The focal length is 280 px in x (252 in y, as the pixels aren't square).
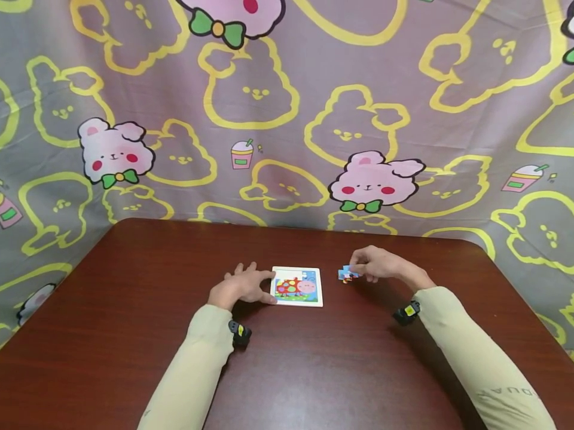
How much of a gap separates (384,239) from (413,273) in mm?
286

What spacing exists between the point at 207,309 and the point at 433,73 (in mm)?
573

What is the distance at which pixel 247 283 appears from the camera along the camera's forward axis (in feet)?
1.671

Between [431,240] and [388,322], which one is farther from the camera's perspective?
[431,240]

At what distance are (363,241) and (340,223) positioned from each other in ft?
0.281

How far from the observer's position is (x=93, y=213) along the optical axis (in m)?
0.652

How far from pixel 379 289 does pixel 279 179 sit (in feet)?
1.200

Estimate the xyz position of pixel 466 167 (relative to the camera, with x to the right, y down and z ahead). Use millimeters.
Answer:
(371, -109, 611)

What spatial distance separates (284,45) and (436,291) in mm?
531

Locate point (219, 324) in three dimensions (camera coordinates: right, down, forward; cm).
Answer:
(-10.6, 18.9, 43.2)

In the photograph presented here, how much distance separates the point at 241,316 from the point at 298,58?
21.40 inches

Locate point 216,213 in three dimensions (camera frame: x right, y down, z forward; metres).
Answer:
(-0.200, -0.005, 0.783)

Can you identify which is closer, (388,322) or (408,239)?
(388,322)

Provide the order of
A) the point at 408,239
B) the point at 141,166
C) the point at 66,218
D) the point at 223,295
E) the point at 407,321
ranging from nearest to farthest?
the point at 223,295
the point at 407,321
the point at 66,218
the point at 141,166
the point at 408,239

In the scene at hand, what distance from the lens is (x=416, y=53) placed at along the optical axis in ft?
1.575

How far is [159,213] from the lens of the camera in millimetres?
782

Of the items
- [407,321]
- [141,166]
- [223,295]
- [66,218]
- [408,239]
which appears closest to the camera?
[223,295]

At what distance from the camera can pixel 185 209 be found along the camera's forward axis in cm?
77.1

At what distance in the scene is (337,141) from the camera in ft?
1.984

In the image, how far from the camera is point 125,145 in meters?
0.646

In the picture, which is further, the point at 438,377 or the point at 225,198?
the point at 225,198

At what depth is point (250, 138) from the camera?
2.106 feet

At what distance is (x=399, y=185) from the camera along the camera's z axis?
659mm
